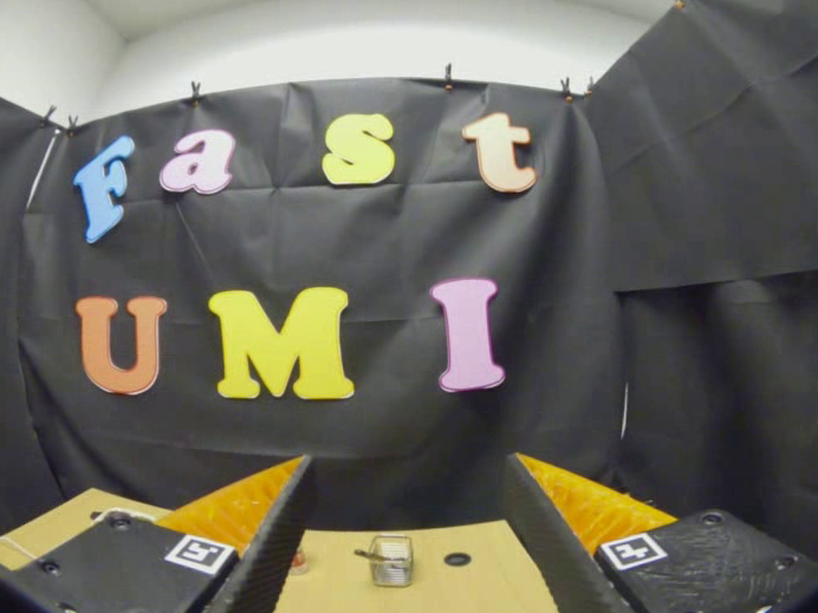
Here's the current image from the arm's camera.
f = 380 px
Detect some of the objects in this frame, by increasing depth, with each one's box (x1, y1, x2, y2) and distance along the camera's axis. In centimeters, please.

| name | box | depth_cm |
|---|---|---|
| clear glass container | [369, 534, 413, 587] | 53.3 |
| colorful foam letter | [76, 296, 167, 394] | 81.0 |
| black curtain | [20, 79, 623, 529] | 89.7 |
| colorful foam letter | [209, 287, 355, 399] | 90.7 |
| colorful foam letter | [160, 130, 235, 195] | 90.8 |
| colorful foam letter | [430, 279, 506, 392] | 92.1 |
| colorful foam letter | [322, 113, 395, 185] | 95.9 |
| colorful foam letter | [462, 112, 537, 194] | 97.9 |

